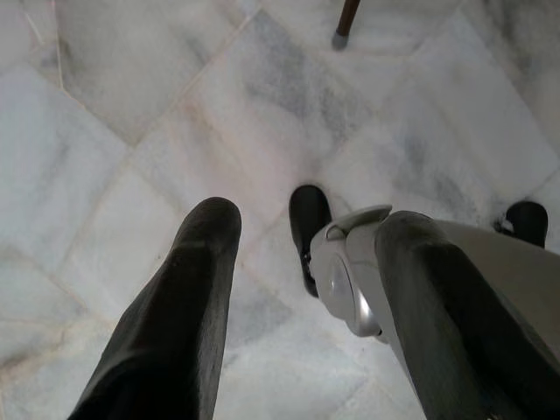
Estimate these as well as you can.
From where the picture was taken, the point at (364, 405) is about 65.0cm away.
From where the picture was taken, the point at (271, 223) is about 63.8cm away.
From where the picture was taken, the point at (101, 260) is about 65.6cm away.
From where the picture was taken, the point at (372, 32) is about 60.7cm away.
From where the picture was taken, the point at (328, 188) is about 63.2cm away.
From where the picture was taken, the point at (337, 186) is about 63.1cm away.
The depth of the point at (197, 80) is 62.8cm.
